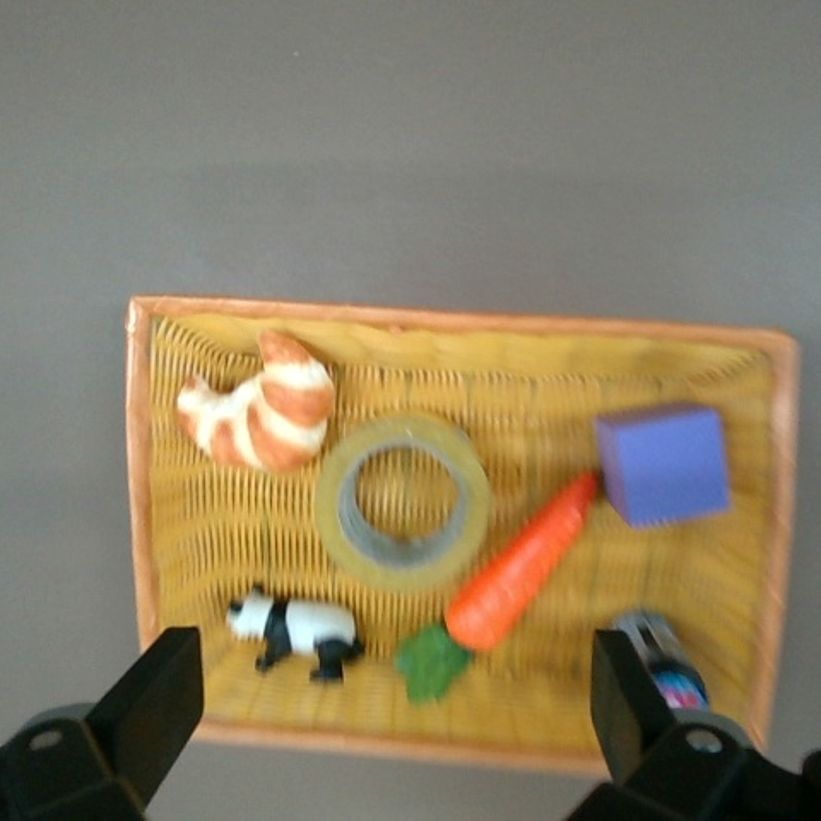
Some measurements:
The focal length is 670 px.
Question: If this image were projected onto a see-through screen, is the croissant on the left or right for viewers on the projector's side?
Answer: left

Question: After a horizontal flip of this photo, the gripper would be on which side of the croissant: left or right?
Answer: left

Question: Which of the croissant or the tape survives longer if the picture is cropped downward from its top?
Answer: the tape

